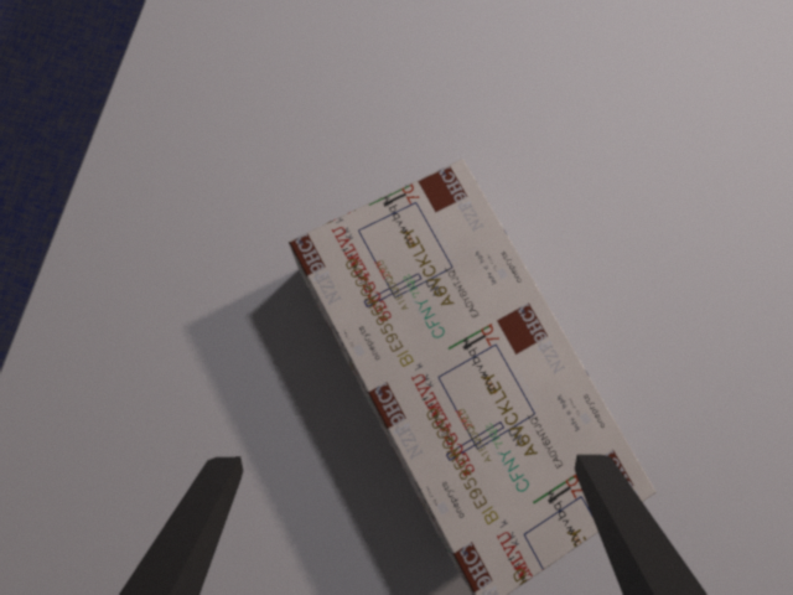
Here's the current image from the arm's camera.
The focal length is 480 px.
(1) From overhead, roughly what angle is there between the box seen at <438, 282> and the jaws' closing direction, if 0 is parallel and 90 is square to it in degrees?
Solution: 62
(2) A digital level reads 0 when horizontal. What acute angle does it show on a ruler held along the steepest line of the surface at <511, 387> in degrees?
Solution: 0
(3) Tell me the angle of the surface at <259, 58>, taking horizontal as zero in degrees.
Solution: 0
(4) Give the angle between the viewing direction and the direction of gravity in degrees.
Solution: 12
